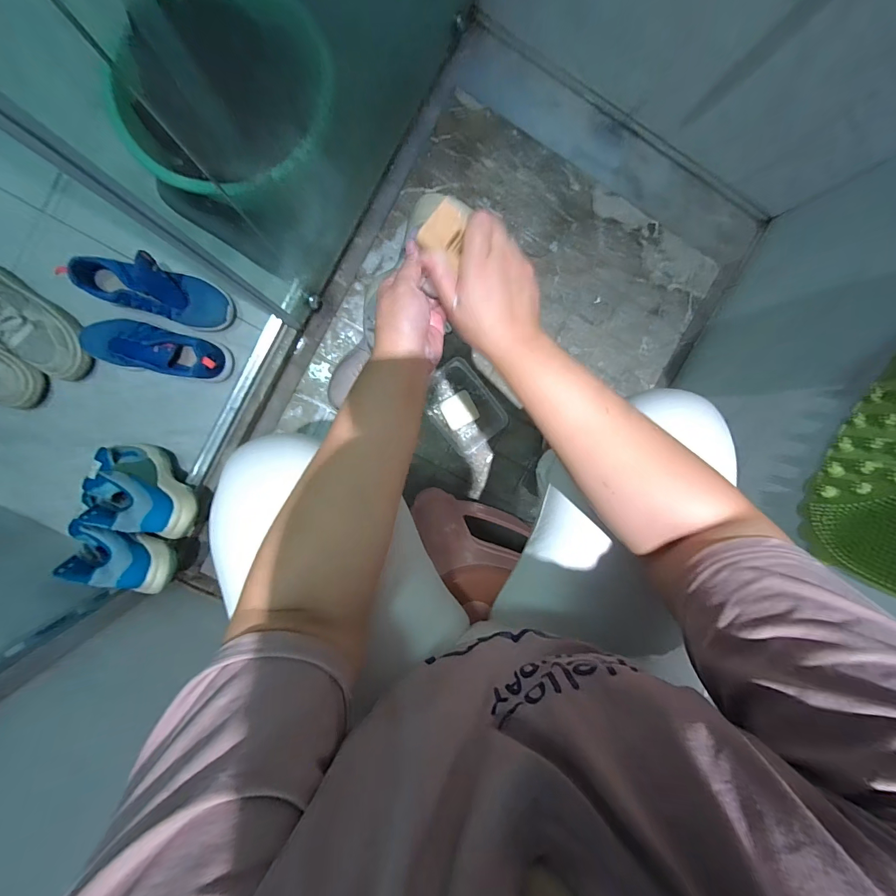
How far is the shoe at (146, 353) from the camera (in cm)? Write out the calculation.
Opposite edges: (80, 333), (232, 364)
Real size across the line of sight ≈ 30.7 cm
Apparent size = √((232 - 80)² + (364 - 333)²) = 155 px
Focal length ≈ 390 px
Depth = focal length · real size / apparent size = 390 · 30.7 / 155 = 77.2 cm
